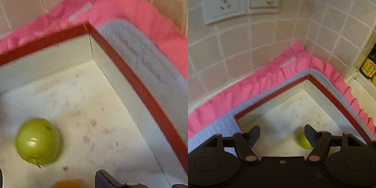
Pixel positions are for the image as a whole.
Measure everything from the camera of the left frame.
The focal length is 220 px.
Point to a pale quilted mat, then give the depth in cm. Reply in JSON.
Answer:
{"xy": [165, 66], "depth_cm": 29.8}

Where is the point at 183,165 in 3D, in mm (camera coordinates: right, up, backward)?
(86, -62, -183)

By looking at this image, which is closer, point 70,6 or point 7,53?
point 7,53

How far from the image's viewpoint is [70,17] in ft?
1.33

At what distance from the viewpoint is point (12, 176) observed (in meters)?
0.23

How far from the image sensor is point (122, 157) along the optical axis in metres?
0.24

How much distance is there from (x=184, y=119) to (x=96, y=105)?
119mm

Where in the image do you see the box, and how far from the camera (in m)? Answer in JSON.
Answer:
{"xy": [150, 101], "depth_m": 0.225}

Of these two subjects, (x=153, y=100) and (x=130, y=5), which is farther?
(x=130, y=5)

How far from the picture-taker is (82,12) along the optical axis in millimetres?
399

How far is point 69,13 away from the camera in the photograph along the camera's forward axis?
0.41 m

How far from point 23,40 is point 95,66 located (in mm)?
146

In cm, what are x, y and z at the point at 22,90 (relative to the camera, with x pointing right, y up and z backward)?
(-11.1, 0.7, -33.1)

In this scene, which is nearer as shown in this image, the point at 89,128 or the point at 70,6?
the point at 89,128

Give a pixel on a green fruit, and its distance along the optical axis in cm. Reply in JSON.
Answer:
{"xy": [38, 141], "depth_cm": 21.8}

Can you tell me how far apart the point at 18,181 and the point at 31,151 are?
4.3cm

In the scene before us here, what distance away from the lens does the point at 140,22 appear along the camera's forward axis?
331mm

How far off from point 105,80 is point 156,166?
0.15 metres

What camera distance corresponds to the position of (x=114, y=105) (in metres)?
0.29

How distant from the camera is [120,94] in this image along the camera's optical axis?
292 mm
